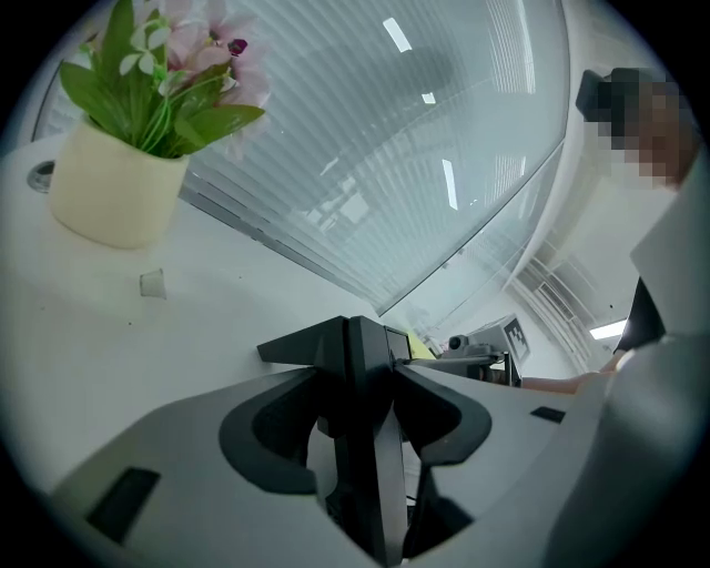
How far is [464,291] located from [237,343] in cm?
140.0

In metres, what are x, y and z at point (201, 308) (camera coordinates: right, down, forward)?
(-0.140, 0.022, 0.119)

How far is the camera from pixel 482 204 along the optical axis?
20.02 inches

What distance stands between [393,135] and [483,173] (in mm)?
373

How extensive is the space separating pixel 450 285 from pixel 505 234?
505 mm

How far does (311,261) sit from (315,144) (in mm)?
252

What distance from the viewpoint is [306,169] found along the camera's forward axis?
25.0cm

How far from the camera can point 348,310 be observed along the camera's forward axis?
422mm

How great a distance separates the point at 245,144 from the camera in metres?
0.178

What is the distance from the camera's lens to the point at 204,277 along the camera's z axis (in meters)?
0.140

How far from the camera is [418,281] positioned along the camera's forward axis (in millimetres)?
677

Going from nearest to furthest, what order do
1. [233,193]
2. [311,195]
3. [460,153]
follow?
1. [233,193]
2. [311,195]
3. [460,153]

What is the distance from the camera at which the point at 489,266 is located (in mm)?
1106

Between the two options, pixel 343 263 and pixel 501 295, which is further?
pixel 501 295

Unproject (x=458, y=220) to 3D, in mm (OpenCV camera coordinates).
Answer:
(365, -230, 519)

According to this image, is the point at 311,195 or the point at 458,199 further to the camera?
the point at 458,199

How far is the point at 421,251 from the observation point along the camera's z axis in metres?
0.552
